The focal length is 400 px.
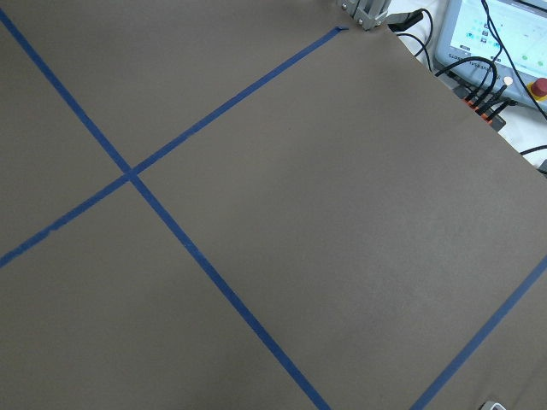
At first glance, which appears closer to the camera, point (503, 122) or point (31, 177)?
point (31, 177)

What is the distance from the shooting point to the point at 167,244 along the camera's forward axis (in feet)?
1.424

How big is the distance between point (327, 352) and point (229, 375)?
0.104 meters

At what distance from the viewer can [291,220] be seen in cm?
45.6

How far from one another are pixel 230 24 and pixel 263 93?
116 millimetres

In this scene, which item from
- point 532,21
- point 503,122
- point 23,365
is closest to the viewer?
point 23,365

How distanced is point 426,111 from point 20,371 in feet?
1.795

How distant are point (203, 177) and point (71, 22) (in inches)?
11.00

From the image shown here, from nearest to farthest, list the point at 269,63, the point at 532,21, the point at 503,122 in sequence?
the point at 269,63
the point at 503,122
the point at 532,21

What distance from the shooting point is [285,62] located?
52.5 cm

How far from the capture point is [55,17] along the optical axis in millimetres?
514

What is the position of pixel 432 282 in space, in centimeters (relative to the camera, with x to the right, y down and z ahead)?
(17.9, 8.9, 44.9)

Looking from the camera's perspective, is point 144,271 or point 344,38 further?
point 344,38

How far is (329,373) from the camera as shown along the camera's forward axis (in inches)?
16.04

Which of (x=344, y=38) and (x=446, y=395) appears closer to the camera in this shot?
(x=446, y=395)

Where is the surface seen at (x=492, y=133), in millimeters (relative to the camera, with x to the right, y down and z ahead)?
(288, -93, 521)

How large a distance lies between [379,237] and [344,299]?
0.276 ft

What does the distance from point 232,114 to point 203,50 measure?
102 mm

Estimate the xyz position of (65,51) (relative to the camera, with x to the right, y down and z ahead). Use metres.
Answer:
(-0.265, -0.193, 0.499)

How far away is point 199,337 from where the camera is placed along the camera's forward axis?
1.334ft

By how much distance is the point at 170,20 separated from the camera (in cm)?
53.0

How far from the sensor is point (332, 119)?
0.505 m

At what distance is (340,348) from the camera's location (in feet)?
1.367
